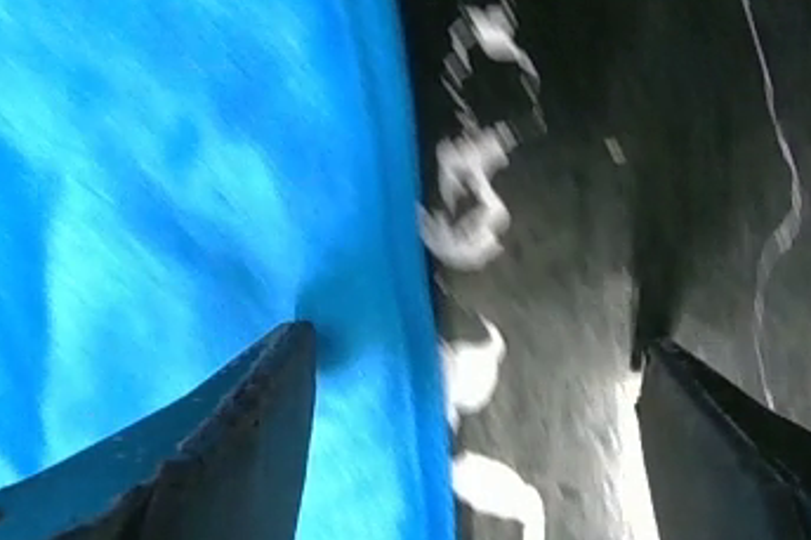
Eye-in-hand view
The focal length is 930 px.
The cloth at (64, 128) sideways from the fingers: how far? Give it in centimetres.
5.9cm left
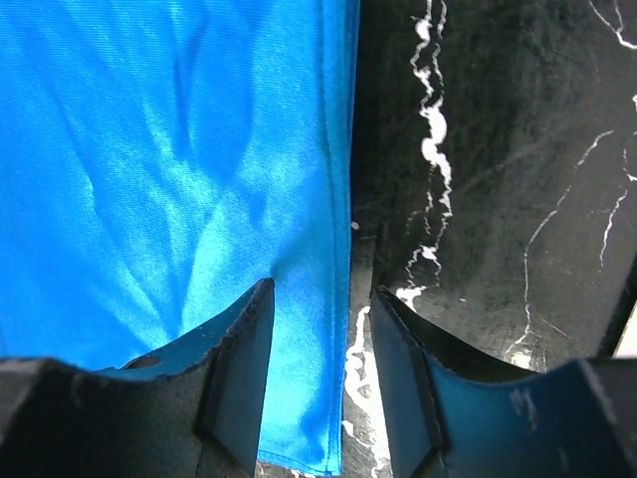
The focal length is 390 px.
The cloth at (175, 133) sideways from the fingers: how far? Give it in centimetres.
4.8cm left
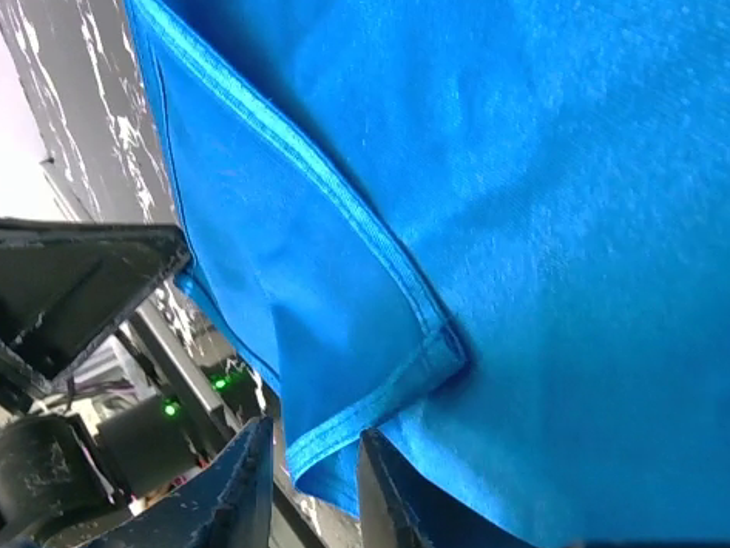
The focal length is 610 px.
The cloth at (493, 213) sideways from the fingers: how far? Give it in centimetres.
3.1cm right
